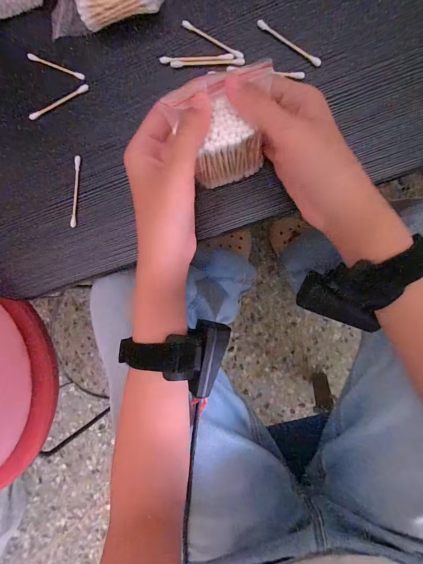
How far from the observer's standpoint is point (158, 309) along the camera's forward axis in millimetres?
224

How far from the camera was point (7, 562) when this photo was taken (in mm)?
809

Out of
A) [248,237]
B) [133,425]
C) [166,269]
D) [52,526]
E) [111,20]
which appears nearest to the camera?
[166,269]

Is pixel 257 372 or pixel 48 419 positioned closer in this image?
pixel 48 419

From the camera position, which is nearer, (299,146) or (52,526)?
(299,146)

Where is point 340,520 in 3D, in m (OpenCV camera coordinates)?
(0.137, 0.253, 0.305)

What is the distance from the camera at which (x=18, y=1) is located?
0.29 metres

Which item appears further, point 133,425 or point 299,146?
point 133,425

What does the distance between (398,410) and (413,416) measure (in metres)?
0.01

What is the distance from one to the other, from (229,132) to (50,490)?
103.8 cm

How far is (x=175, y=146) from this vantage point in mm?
191

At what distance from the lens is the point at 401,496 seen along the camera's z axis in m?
0.27

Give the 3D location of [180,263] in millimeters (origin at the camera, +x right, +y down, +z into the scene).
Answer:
(-23, -14, 222)

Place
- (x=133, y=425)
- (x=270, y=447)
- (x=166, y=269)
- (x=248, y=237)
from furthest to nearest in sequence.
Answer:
(x=248, y=237) → (x=270, y=447) → (x=133, y=425) → (x=166, y=269)

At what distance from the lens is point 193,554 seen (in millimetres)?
308

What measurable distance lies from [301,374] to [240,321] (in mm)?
197

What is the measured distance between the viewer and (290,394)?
2.337 feet

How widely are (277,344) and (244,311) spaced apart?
0.12m

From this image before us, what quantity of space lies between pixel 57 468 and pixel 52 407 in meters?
0.61

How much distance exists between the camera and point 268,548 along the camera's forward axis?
298mm

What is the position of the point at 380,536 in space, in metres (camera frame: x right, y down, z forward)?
(0.166, 0.250, 0.284)

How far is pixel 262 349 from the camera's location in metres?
0.73

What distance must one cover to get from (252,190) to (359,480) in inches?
12.61
